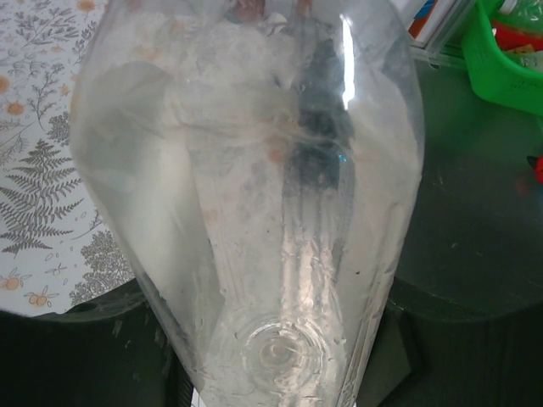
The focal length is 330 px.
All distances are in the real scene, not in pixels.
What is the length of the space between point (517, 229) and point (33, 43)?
813mm

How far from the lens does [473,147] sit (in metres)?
0.59

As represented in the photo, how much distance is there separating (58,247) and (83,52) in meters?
0.33

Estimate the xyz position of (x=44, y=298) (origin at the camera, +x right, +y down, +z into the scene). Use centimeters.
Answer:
(-23.8, 10.0, 35.0)

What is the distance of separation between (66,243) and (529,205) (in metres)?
0.69

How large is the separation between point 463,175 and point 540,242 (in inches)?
5.99

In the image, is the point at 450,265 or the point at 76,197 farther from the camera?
the point at 450,265

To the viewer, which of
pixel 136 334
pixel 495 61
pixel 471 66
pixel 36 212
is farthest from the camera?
pixel 471 66

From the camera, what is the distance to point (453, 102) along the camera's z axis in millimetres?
638

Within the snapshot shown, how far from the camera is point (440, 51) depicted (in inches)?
27.87

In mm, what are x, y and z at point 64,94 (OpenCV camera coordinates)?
(-295, -159, 477)

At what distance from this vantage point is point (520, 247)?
50.5 cm

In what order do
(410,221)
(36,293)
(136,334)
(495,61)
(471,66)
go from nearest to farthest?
(136,334) → (36,293) → (410,221) → (495,61) → (471,66)

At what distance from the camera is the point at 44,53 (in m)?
0.51

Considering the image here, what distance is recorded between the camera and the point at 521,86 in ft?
1.98

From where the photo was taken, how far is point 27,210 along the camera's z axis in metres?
0.39

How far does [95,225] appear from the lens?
39.7cm

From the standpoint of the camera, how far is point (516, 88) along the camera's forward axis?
610 millimetres

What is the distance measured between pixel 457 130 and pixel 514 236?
8.30 inches

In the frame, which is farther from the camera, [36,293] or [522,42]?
[522,42]

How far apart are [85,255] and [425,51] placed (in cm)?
73.9

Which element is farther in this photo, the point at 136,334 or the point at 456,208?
the point at 456,208

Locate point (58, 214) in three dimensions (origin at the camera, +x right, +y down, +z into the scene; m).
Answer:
(-0.251, 0.012, 0.394)
